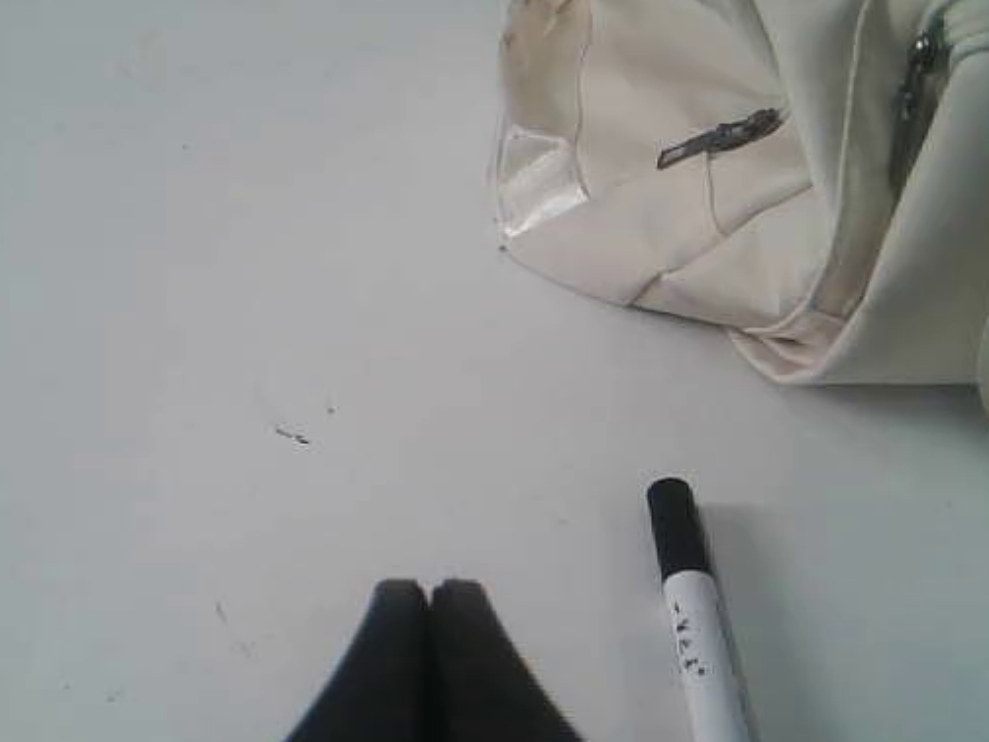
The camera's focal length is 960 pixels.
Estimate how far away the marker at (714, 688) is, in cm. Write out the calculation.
True size: about 1.3 cm
Opposite edges: (686, 694), (742, 683)
Size in the image = sqrt((742 - 686)^2 + (694 - 683)^2) = 57 px
Depth = focal length * true size / size in the image = 960 * 1.3 / 57 = 21.9 cm
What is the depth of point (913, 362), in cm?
26.5
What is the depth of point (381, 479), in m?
0.301
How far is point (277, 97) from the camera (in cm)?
52.0
